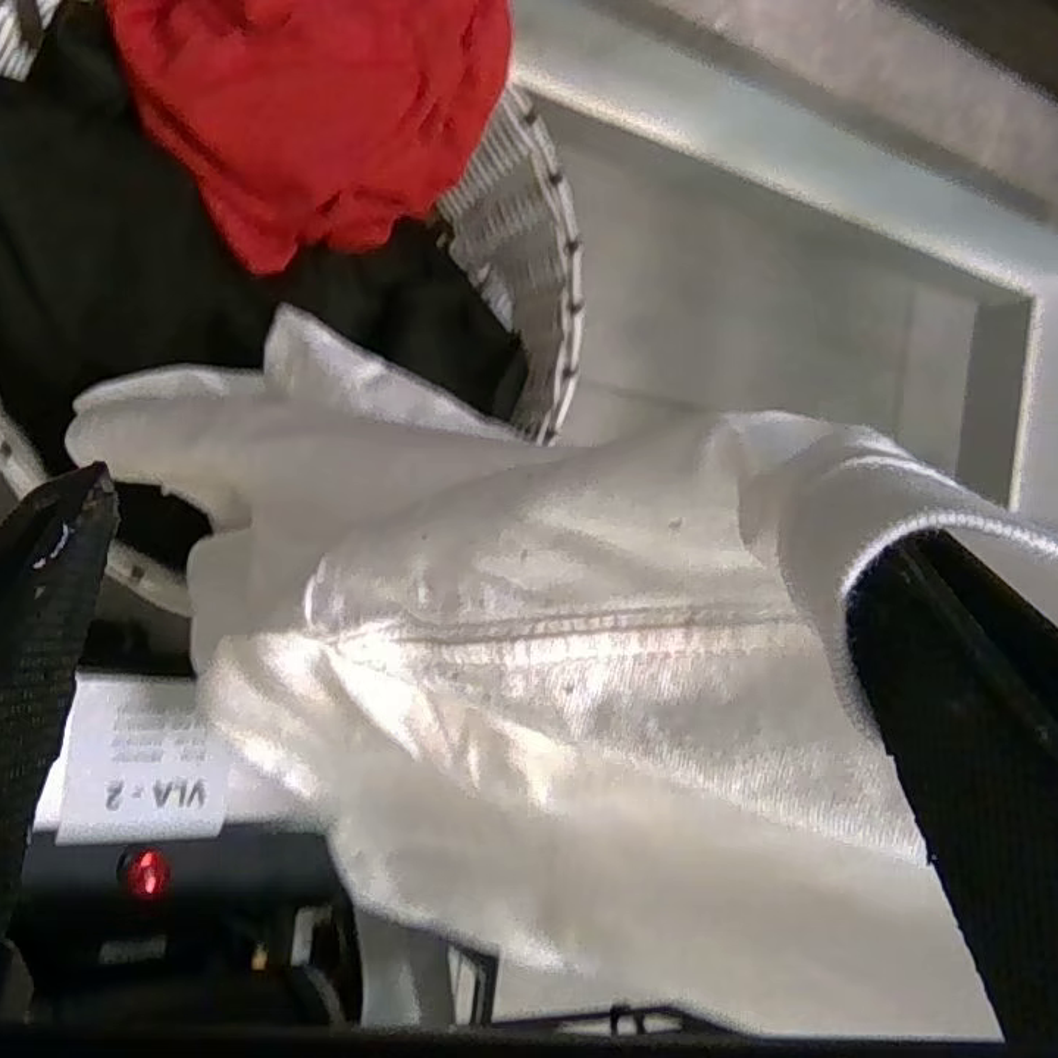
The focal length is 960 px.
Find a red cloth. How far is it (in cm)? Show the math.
Position in the image: (318, 100)
Edge pixels: (152, 137), (479, 137)
Size in pixels = 479 - 152 = 327 px
Physical size ≈ 17.3 cm
Distance from the camera = focal length * physical size / size in pixels = 960 * 17.3 / 327 = 50.8 cm
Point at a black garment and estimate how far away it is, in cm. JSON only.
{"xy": [115, 291], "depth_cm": 48.2}
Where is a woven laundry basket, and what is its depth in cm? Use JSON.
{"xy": [507, 210], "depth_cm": 62.9}
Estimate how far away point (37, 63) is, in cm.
47.4
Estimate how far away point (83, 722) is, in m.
0.519
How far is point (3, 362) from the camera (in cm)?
47.7
